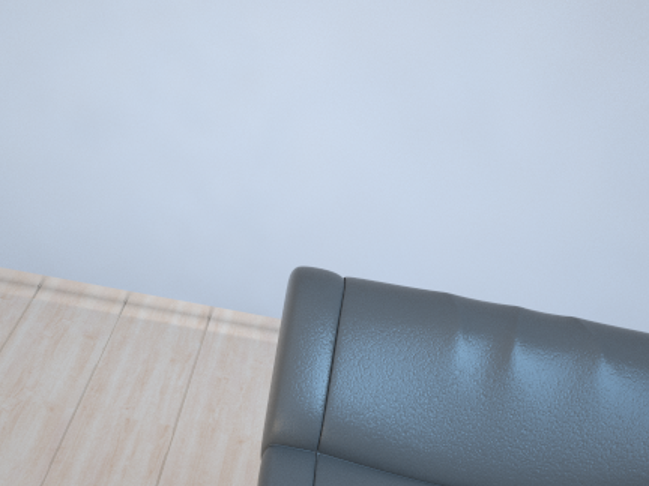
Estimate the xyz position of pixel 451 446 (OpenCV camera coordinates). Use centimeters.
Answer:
(20, 32, 204)

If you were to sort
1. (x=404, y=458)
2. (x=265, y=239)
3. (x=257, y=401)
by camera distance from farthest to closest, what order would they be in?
(x=265, y=239) → (x=257, y=401) → (x=404, y=458)

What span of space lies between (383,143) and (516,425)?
184 centimetres

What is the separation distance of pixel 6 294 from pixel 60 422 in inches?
27.6

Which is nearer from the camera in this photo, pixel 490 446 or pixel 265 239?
pixel 490 446

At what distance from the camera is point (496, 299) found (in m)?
3.96

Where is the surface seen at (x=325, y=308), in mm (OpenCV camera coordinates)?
(2, 101, 2055)

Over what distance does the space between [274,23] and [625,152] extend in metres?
1.05

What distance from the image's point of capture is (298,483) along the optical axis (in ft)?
6.55

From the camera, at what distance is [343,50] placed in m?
3.70

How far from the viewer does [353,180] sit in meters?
3.84

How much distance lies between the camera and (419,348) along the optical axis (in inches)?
80.8

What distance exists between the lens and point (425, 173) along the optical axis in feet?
12.5

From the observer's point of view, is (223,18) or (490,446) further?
(223,18)

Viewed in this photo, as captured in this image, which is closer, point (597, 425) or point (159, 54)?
point (597, 425)

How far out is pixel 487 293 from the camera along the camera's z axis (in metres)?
3.95

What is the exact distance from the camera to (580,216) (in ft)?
12.6

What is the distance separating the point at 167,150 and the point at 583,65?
1.20m

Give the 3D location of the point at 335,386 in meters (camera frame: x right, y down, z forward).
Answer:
(0.02, 0.22, 2.03)

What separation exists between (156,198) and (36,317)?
473 millimetres

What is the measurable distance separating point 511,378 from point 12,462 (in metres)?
1.54

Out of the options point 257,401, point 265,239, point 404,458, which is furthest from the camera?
point 265,239

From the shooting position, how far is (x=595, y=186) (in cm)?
381
